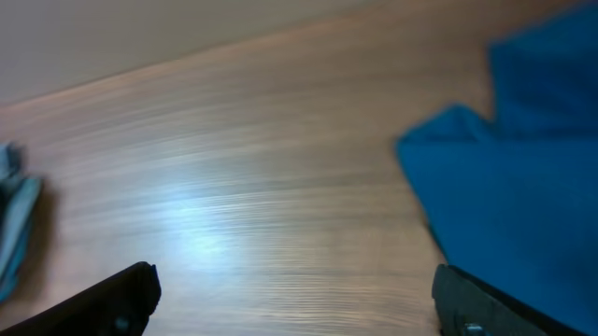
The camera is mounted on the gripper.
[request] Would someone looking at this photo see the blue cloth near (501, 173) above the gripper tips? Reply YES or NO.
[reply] YES
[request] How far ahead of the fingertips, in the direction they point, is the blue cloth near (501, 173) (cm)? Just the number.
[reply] 20.2
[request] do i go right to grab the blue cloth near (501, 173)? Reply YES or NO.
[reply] YES
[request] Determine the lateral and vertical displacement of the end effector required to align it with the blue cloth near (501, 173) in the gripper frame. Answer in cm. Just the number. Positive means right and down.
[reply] (20.5, 6.0)
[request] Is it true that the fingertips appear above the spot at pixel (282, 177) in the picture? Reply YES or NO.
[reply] NO
